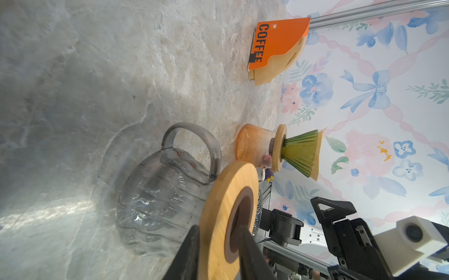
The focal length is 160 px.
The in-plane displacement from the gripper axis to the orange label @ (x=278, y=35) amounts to 13.5 cm to the right and 13.3 cm up.
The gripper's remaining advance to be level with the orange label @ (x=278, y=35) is 35.6 cm.
